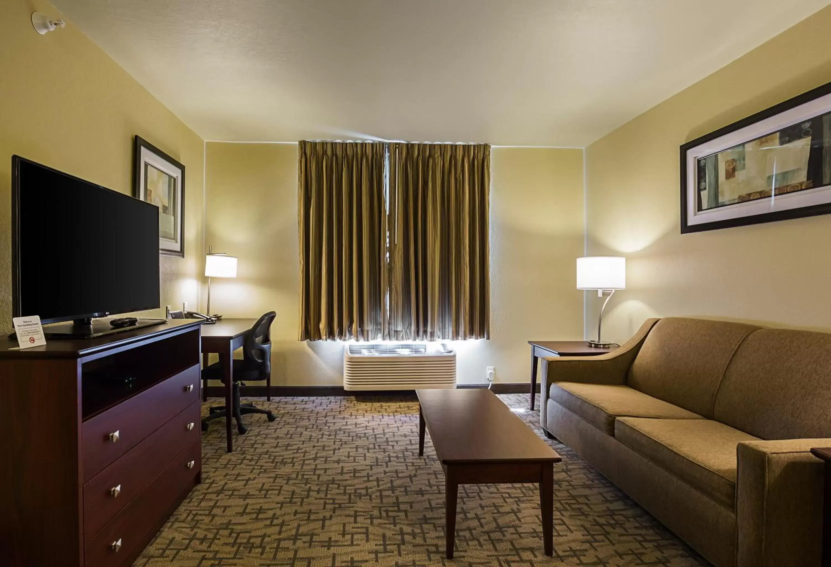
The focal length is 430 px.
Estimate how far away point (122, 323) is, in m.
1.933
